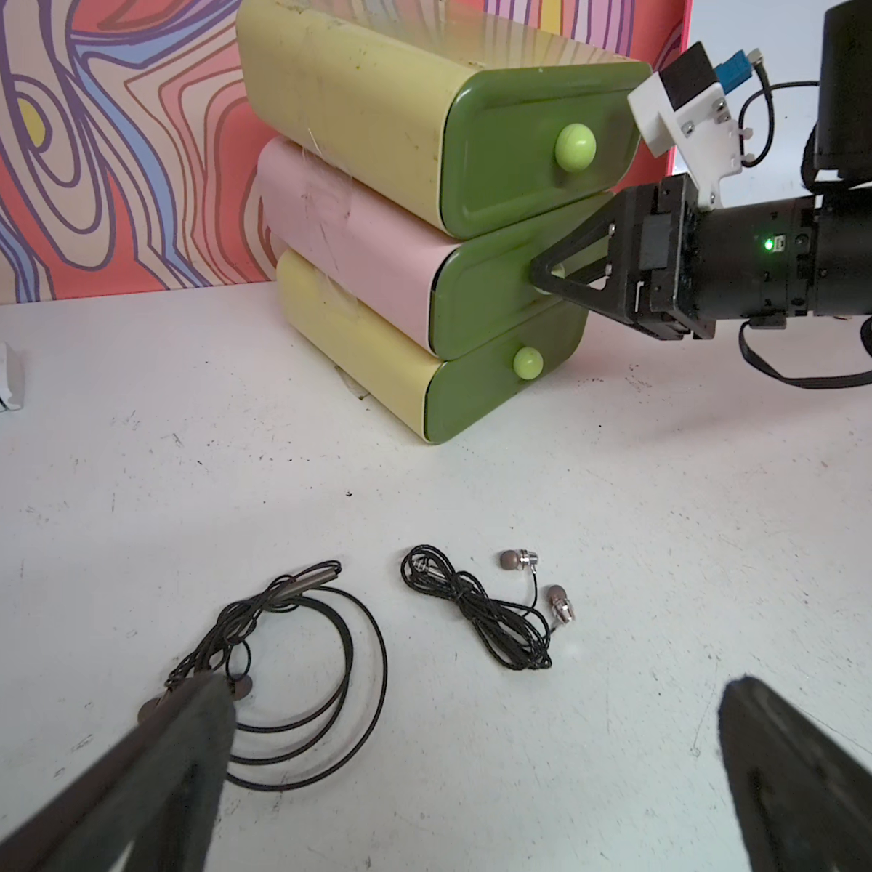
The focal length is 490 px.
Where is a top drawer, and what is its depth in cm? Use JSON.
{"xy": [438, 98], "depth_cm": 22.6}
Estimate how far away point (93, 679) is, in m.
0.237
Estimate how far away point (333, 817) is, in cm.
21.1
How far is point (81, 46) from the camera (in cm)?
38.5
